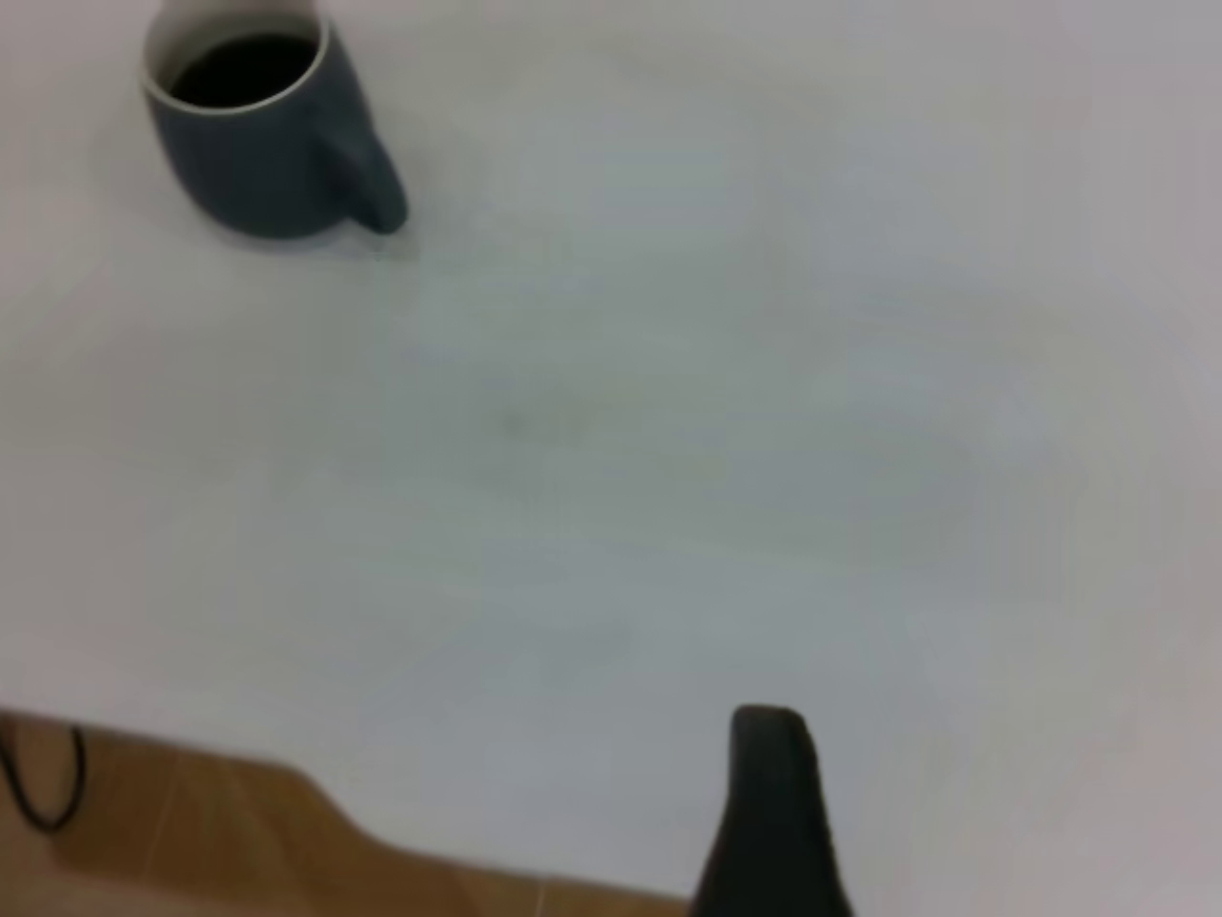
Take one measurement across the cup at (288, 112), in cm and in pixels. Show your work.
Physical size ≈ 9.2 cm
Edges: (168, 162), (357, 84)
Size in pixels = √((357 − 168)² + (162 − 84)²) = 204 px
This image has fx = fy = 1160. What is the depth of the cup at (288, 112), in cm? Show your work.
Depth = focal length × physical size / size in pixels = 1160 × 9.2 / 204 = 52.3 cm
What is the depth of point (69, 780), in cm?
50.2
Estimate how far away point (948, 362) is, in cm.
53.9
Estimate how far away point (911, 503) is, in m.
0.512
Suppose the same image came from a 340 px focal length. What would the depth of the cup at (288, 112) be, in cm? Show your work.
Depth = focal length × physical size / size in pixels = 340 × 9.2 / 204 = 15.3 cm
